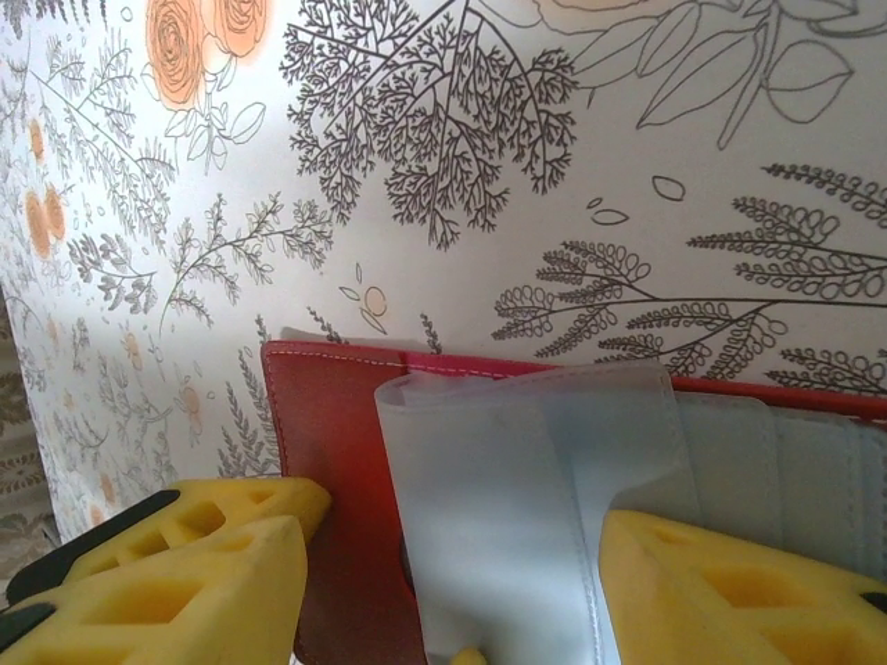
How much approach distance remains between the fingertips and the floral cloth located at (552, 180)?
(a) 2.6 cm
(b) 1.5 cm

(a)

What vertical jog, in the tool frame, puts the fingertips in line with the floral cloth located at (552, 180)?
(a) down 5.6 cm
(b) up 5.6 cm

(b)

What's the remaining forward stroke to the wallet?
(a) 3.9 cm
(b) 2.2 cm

(a)

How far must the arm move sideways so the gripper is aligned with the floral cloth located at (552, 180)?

right 1.7 cm

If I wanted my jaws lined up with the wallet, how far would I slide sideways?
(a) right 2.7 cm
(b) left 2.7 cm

(b)

